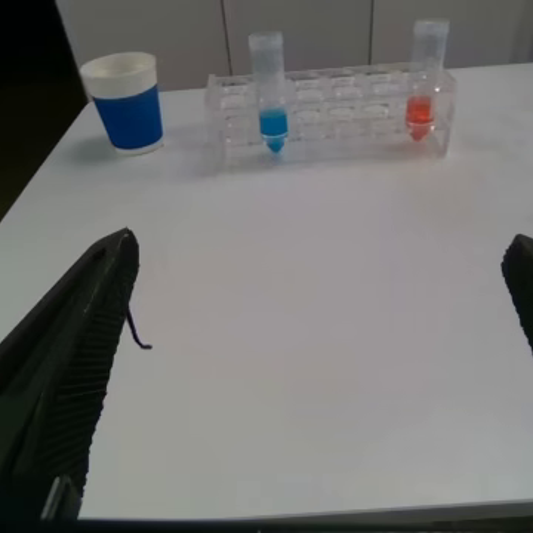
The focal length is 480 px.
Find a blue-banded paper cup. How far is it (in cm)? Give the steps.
Position in the image: (117, 74)
Endpoints: (116, 53), (126, 153)
Size in pixels = √((126 − 116)² + (153 − 53)²) = 100 px
Real size ≈ 10.7 cm
Depth = focal length × real size / size in pixels = 480 × 10.7 / 100 = 51.4 cm
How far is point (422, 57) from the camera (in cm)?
44.5
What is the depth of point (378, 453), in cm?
25.3
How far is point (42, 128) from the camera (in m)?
2.538
